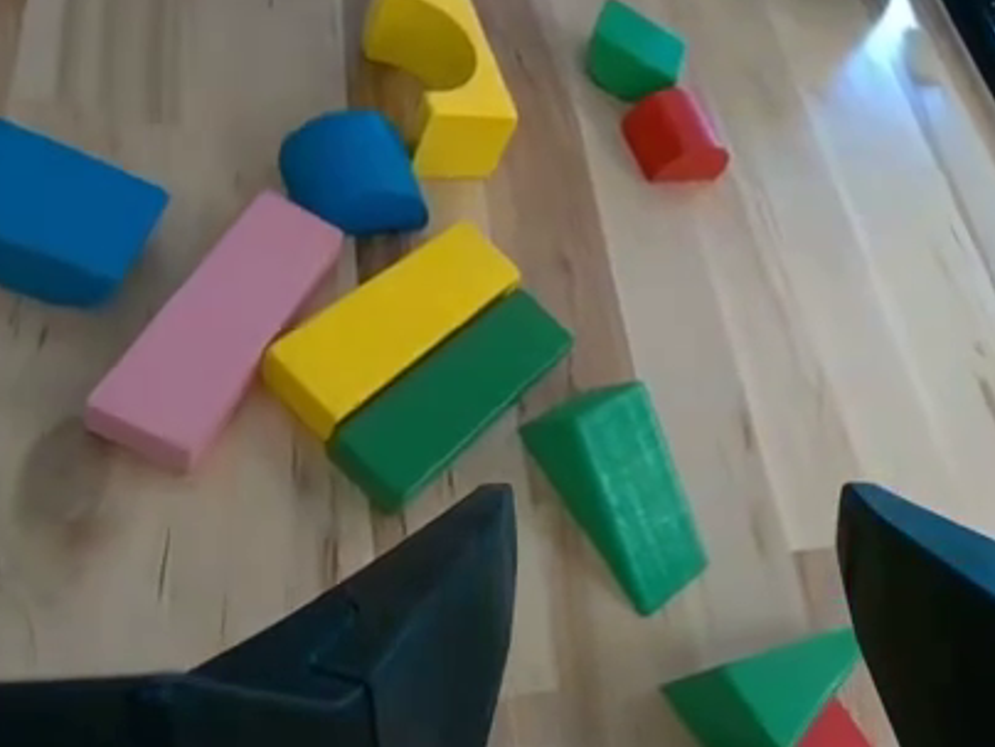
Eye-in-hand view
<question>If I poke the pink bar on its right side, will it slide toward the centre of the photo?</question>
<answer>No.</answer>
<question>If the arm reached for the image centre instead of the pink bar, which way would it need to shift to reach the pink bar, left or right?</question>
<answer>Left.</answer>
